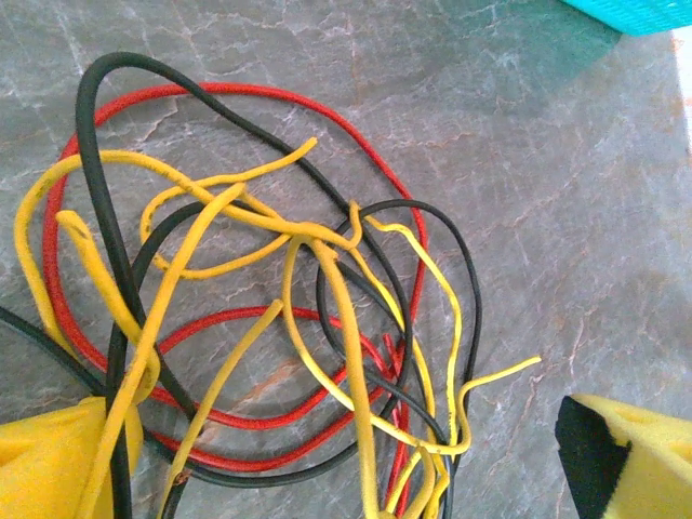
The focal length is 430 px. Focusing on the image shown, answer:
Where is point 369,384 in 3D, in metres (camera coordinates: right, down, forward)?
(0.011, 0.049, 0.167)

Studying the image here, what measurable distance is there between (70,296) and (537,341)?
0.233 m

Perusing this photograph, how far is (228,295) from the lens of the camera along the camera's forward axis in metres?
0.138

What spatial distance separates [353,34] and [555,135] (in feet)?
0.567

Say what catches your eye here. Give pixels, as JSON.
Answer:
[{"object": "cables", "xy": [270, 324]}]

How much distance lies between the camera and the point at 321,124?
0.167 m

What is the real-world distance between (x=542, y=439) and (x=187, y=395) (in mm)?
207

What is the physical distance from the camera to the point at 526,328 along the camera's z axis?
0.240 meters

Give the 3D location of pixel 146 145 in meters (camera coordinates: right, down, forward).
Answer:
(-0.059, -0.035, 0.127)

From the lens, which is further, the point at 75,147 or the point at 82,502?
the point at 75,147

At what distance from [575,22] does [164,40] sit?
32.3 cm

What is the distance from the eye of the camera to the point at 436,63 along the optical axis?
215mm

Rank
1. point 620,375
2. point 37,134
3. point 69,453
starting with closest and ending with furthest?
point 69,453, point 37,134, point 620,375

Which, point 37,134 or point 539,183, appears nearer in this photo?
point 37,134

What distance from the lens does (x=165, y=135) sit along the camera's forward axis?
0.131 m

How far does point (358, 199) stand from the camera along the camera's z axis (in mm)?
175

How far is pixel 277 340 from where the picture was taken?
14.7 cm

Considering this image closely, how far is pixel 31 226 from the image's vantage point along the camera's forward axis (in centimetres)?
10.8
